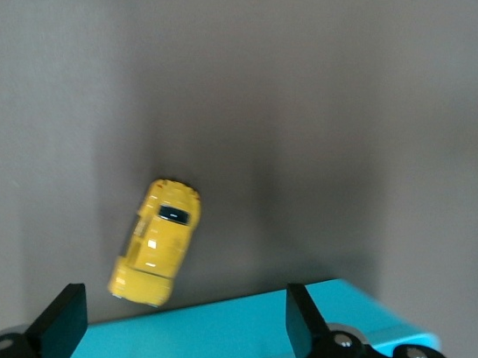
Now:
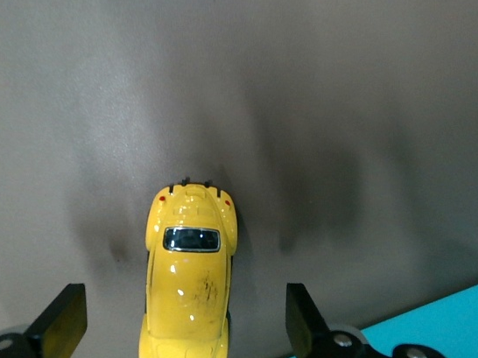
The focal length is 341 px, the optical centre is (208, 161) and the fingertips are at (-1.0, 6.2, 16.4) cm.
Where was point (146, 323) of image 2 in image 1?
[123, 260]
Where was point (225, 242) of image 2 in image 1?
[192, 221]
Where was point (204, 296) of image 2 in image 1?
[173, 249]
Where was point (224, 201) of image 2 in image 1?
[196, 198]
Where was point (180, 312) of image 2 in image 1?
[156, 256]
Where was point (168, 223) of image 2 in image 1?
[162, 201]
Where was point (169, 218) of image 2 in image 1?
[162, 198]
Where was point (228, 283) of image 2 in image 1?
[189, 243]
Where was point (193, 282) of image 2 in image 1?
[169, 239]
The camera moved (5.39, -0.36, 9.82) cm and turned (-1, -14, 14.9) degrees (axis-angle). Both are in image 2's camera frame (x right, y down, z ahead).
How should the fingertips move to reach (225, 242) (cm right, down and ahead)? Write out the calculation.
Match in image 1: (192, 221)
Lens distortion: small
Corrected for the turn = (192, 221) rotated by (1, 14, -14.9) degrees = (291, 207)
Parallax in x = 291 - 225 = 66 px
Pixels from centre = 291 - 208 = 83 px
Depth = (focal length × move right - pixels from centre × move ahead) / parallax = (341 × 5.39 - 83 × 9.82) / 66 = (1837.99 - 815.06) / 66 = 1022.93 / 66 = 15.5 cm
Right of the camera = (x - centre x) × depth / focal length = (225 - 208) × 15.5 / 341 = 0.8 cm
Down from the camera = (y - centre y) × depth / focal length = (242 - 161) × 15.5 / 341 = 3.7 cm
Offset = (right, down, depth) - fingertips = (0.8, 3.7, 15.5) - (-1.0, 6.2, 16.4) = (1.8, -2.5, -0.9) cm
Between the fingers? no
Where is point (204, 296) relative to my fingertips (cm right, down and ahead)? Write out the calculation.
Match in image 1: (173, 249)
Lens distortion: small
Corrected for the turn = (173, 249) rotated by (1, 14, -14.9) degrees = (279, 239)
Parallax in x = 279 - 204 = 75 px
Pixels from centre = 279 - 208 = 71 px
Depth = (focal length × move right - pixels from centre × move ahead) / parallax = (341 × 5.39 - 71 × 9.82) / 75 = (1837.99 - 697.22) / 75 = 1140.77 / 75 = 15.2 cm
Right of the camera = (x - centre x) × depth / focal length = (204 - 208) × 15.2 / 341 = -0.2 cm
Down from the camera = (y - centre y) × depth / focal length = (296 - 161) × 15.2 / 341 = 6.0 cm
Offset = (right, down, depth) - fingertips = (-0.2, 6.0, 15.2) - (-1.0, 6.2, 16.4) = (0.8, -0.2, -1.2) cm
Between the fingers? yes
